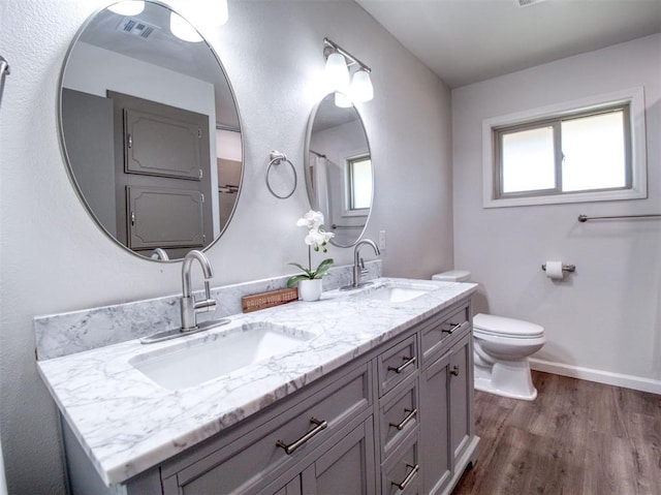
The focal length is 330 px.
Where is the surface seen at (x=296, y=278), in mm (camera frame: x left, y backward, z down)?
(139, -1357, 128)

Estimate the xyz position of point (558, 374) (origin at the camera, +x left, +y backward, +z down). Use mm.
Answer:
(-1780, -2570, 993)

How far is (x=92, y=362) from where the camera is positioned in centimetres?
75

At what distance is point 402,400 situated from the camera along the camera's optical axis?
1.02 m

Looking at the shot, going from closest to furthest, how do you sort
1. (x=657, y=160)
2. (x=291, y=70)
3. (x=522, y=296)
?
1. (x=291, y=70)
2. (x=657, y=160)
3. (x=522, y=296)

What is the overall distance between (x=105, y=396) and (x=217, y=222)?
26.3 inches

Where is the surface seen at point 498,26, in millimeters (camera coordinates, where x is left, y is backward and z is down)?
(-1071, -2098, -1410)

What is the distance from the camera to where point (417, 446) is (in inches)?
43.1

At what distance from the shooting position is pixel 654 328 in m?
2.25

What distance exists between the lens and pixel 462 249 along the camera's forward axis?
3.02 metres

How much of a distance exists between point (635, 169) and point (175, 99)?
2.90m

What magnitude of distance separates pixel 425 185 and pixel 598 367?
186 centimetres

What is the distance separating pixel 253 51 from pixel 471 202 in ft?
7.58

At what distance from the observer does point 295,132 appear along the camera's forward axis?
1466 mm

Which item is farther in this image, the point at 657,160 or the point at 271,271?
the point at 657,160

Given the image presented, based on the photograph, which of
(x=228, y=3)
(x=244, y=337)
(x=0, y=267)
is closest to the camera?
(x=0, y=267)

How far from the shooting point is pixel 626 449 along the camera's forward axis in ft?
5.43

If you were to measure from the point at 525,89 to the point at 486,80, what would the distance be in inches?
12.7

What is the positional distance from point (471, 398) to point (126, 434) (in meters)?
1.52

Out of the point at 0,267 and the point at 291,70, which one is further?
the point at 291,70

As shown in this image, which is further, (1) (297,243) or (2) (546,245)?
(2) (546,245)

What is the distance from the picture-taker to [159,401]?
55 centimetres

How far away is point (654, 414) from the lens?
1.95 m
